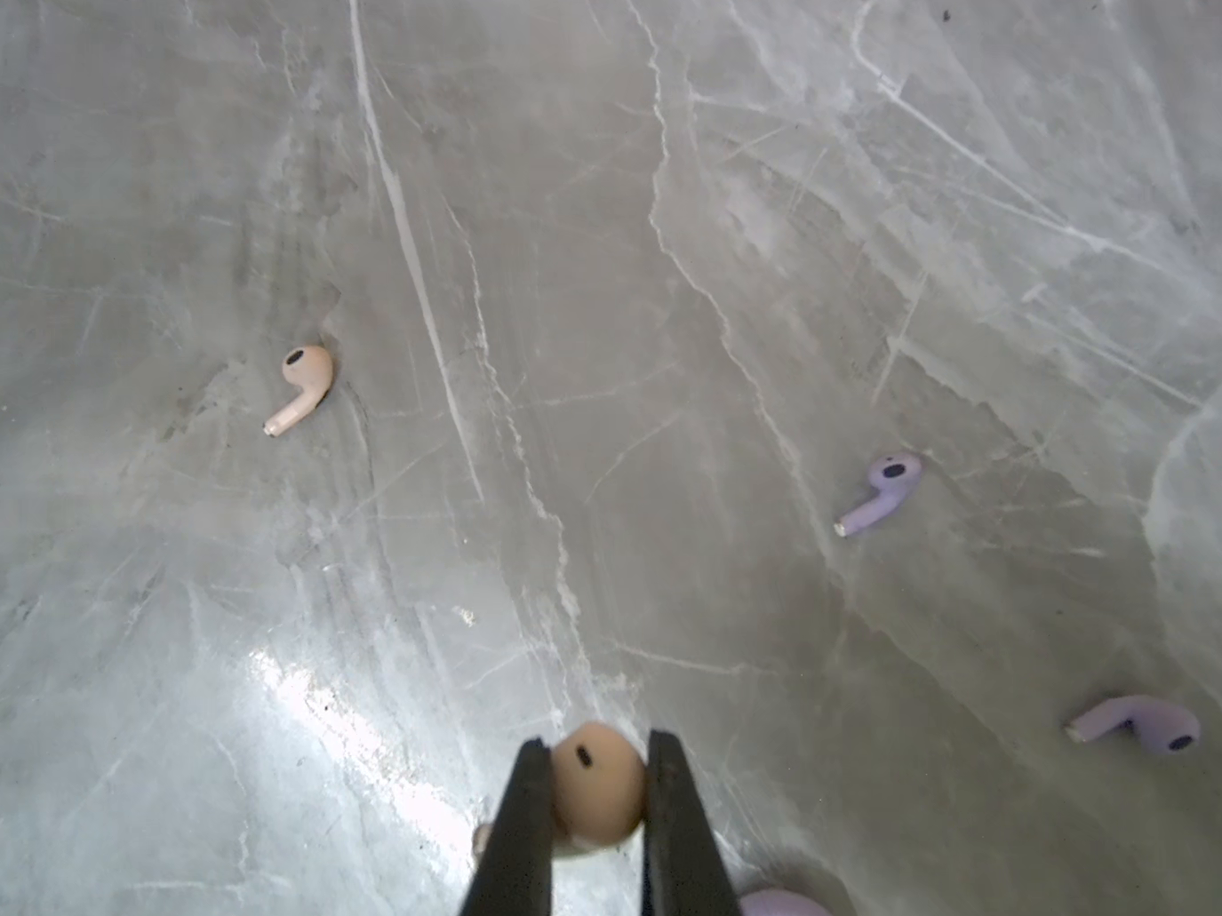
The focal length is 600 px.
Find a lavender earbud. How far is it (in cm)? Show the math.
Position in the image: (883, 489)
Endpoints: (843, 535), (913, 453)
Apparent span = √((913 - 843)² + (535 - 453)²) = 108 px
Actual span ≈ 3.3 cm
Depth = focal length · actual span / apparent span = 600 · 3.3 / 108 = 18.3 cm
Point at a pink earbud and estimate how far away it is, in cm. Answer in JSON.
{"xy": [595, 798], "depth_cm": 9.0}
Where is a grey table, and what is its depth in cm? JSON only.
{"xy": [103, 178], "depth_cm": 22.9}
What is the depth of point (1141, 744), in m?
0.186
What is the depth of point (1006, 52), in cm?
23.2
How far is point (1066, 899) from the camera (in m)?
0.179
